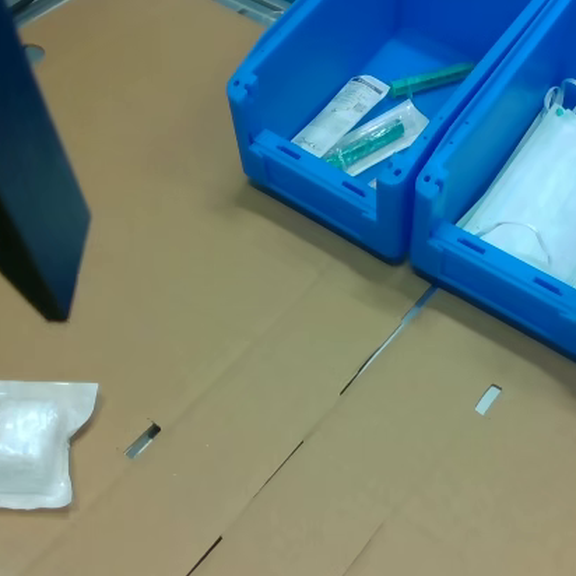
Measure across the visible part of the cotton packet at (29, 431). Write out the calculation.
Real size ≈ 8.0 cm
Edges: (11, 508), (41, 382)
Size in pixels = √((41 − 11)² + (508 − 382)²) = 130 px
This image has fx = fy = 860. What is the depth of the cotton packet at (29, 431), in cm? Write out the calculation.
Depth = focal length × real size / size in pixels = 860 × 8.0 / 130 = 52.9 cm
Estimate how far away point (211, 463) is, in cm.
54.4
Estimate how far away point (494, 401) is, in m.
0.592
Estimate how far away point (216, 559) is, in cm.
50.6
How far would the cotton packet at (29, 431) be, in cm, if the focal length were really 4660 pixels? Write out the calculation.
Depth = focal length × real size / size in pixels = 4660 × 8.0 / 130 = 286.8 cm
